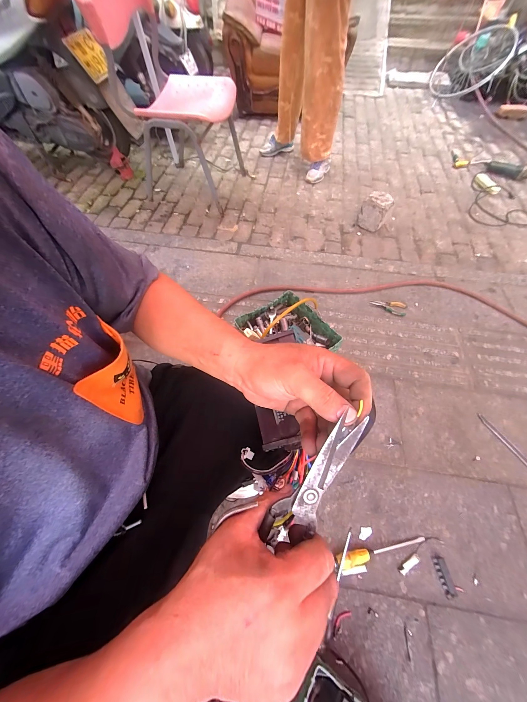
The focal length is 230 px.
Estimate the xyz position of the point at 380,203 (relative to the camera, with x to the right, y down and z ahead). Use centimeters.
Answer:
(64.0, -80.9, 127.6)

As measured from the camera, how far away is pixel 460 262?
127.7 centimetres

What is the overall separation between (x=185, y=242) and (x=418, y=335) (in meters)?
1.25

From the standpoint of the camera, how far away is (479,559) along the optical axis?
62.7 centimetres

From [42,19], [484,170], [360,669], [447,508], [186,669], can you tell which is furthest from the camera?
[484,170]

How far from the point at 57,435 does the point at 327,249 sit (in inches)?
53.89

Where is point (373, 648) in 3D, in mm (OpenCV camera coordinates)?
(256, 695, 543)

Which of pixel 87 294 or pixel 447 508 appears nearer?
pixel 87 294

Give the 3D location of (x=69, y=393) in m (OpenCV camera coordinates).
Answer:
(-0.178, 0.039, 0.214)

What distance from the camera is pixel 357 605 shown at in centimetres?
57.7

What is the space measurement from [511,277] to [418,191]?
2.853ft

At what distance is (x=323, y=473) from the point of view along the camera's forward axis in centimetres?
20.6

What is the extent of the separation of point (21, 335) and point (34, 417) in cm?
6.8

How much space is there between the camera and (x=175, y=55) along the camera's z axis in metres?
1.50

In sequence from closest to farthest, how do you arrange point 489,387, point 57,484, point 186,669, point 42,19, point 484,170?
point 186,669 → point 57,484 → point 489,387 → point 42,19 → point 484,170

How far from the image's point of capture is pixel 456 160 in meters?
1.88

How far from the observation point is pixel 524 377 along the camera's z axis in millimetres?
913

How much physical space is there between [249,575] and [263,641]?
0.03 meters

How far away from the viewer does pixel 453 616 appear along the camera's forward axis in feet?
1.88

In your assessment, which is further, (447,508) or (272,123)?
(272,123)

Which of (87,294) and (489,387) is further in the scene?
(489,387)

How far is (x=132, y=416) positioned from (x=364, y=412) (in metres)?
0.28

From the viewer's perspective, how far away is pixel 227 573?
179 millimetres
